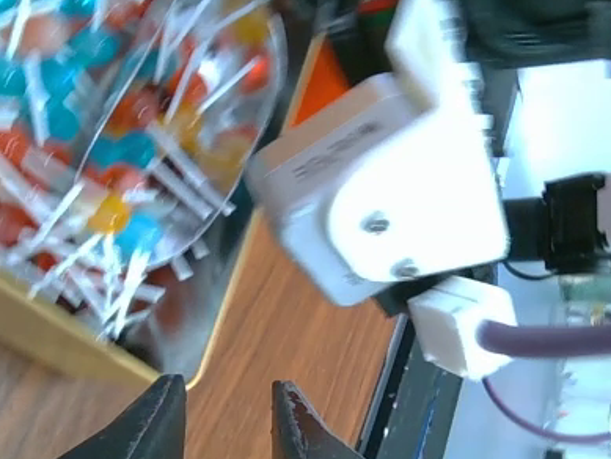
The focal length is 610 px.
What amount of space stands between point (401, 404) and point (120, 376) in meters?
0.324

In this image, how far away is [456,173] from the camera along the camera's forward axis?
0.128m

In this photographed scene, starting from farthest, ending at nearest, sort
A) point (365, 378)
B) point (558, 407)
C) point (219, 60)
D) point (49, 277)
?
point (558, 407) → point (365, 378) → point (219, 60) → point (49, 277)

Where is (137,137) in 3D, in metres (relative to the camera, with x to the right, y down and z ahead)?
(-0.060, -0.032, 0.217)

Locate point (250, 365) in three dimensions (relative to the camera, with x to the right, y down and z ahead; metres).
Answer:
(-0.028, 0.069, 0.305)

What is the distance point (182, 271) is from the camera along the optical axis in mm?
219

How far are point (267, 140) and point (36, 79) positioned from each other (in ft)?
0.293

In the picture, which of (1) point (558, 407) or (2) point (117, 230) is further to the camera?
(1) point (558, 407)

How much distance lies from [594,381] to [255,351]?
88.5 centimetres

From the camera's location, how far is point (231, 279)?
0.711 feet

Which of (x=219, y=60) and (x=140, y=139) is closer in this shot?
(x=140, y=139)

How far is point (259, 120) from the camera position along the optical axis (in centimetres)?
24.9

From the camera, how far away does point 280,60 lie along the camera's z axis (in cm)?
26.1

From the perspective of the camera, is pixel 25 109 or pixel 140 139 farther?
pixel 140 139

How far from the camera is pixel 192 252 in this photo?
0.222 meters

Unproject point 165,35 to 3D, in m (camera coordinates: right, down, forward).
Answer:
(-0.053, -0.072, 0.233)

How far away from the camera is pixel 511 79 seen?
0.201 meters

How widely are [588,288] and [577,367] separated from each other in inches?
5.23

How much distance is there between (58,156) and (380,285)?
118 mm

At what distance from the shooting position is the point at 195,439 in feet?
0.870

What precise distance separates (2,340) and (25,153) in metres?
0.059

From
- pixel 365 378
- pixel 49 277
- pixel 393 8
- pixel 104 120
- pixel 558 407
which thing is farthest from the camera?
pixel 558 407

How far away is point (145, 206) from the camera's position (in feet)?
0.699
